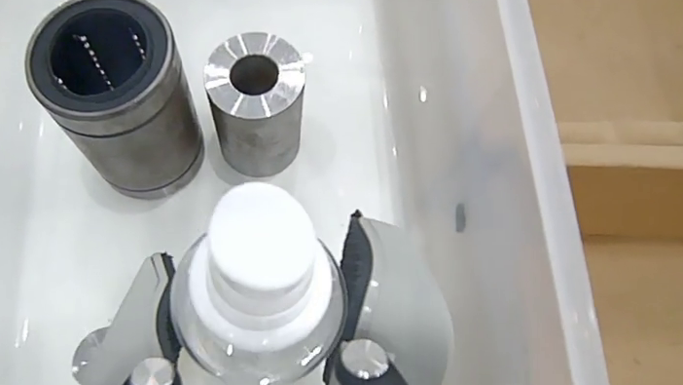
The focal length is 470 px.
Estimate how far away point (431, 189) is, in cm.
18.6
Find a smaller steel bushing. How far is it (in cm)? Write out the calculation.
Location: (257, 103)
Opposite edges: (210, 105), (303, 105)
Size in pixels = 303 − 210 = 93 px
Physical size ≈ 3.4 cm
Distance = focal length × physical size / size in pixels = 470 × 3.4 / 93 = 17.2 cm
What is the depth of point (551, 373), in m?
0.106
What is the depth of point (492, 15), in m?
0.129
